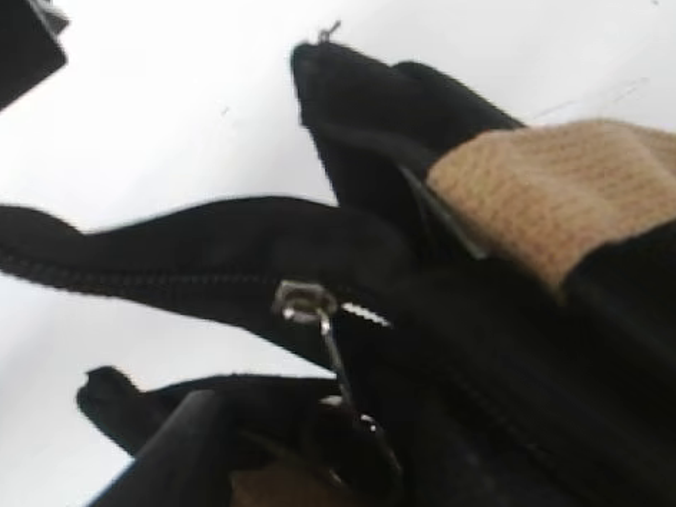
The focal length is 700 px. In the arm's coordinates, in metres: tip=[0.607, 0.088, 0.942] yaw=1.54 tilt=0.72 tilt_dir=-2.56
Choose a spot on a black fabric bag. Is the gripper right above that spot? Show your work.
Black fabric bag: pixel (559, 416)
Where the gripper would land: (325, 450)
Gap right in the picture ≈ 0.041 m
Gap up in the picture ≈ 0.005 m
Picture right, in the arm's axes = (cos(yaw), sin(yaw)) = (cos(1.54), sin(1.54)) = (0.031, 1.000)
Picture up, in the arm's axes = (-sin(yaw), cos(yaw)) = (-1.000, 0.031)
Move = gap right × picture right + gap up × picture up = 0.041 × (0.031, 1.000) + 0.005 × (-1.000, 0.031) = (-0.004, 0.041) m
Goal = tip + move = (0.607, 0.088) + (-0.004, 0.041) = (0.603, 0.129) m
Distance to move = √((-0.004)² + 0.041²) = 0.041 m
Lined up (within 0.02 m)? 0.041 ≥ 0.02, so no
